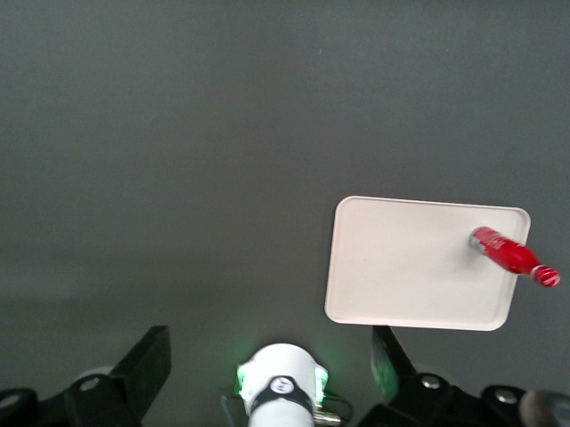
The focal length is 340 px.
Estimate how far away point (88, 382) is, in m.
0.099
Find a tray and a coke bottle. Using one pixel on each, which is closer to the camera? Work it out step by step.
Tray: at (405, 268), depth: about 67.5 cm
Coke bottle: at (512, 256), depth: about 53.9 cm
Compare the depths: 53.9 < 67.5
Closer to the camera: coke bottle
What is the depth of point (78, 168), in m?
0.626
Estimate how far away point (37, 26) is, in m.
0.569
